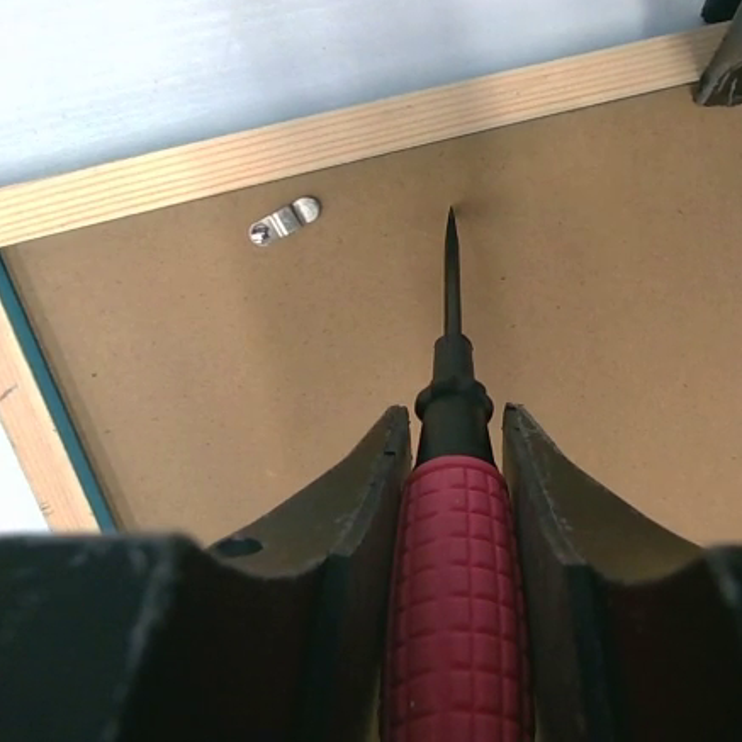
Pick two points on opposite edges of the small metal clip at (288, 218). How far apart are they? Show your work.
True size ≈ 2.5 cm
Endpoints: (251, 240), (319, 202)
Apparent size = √((319 − 251)² + (240 − 202)²) = 78 px
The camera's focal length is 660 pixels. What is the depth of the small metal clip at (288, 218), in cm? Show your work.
Depth = focal length × true size ÷ apparent size = 660 × 2.5 ÷ 78 = 21.2 cm
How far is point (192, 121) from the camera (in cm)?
20.4
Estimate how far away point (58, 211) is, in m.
0.19
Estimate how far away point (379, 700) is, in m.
0.09
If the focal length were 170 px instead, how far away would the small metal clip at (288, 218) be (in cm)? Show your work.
Depth = focal length × true size ÷ apparent size = 170 × 2.5 ÷ 78 = 5.4 cm
